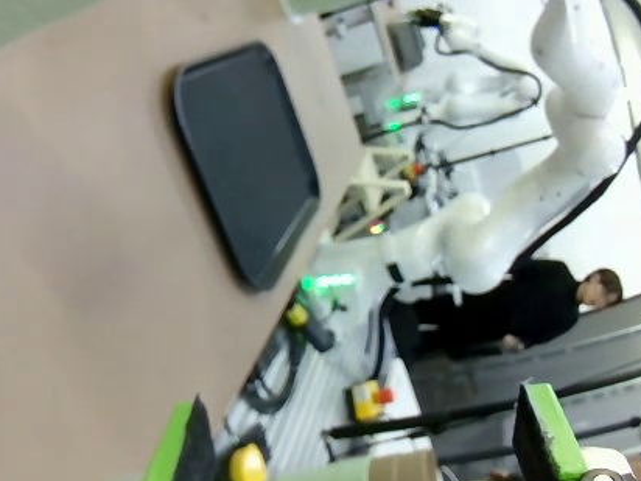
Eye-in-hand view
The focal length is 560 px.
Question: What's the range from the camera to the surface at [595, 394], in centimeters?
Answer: That's 334.0 cm.

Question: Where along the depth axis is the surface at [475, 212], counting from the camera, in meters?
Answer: The depth is 1.085 m.

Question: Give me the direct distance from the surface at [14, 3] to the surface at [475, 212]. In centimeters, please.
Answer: They're about 97.7 cm apart.

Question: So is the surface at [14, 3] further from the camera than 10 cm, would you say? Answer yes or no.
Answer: yes

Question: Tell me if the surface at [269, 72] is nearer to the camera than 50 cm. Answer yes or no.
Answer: no

